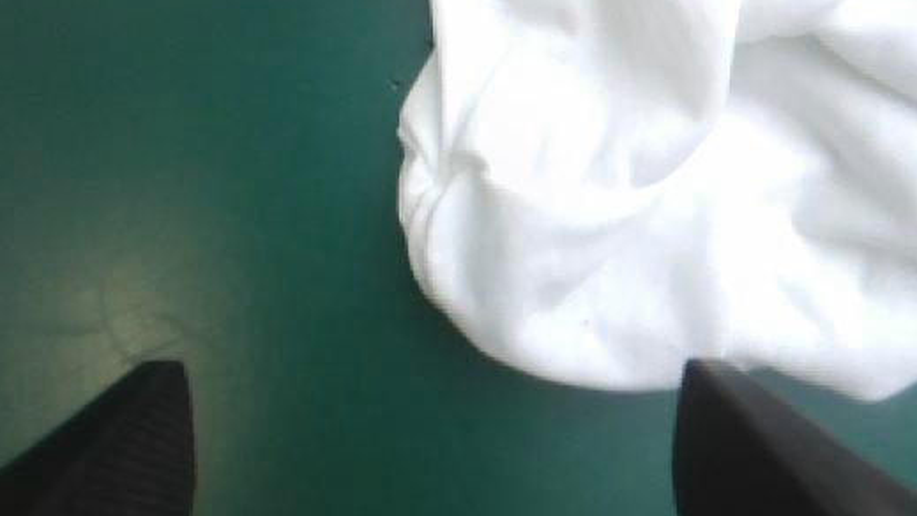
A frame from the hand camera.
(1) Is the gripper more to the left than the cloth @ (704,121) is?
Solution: yes
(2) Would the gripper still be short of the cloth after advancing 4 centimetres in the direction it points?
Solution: yes
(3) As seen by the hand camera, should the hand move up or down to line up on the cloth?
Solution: up
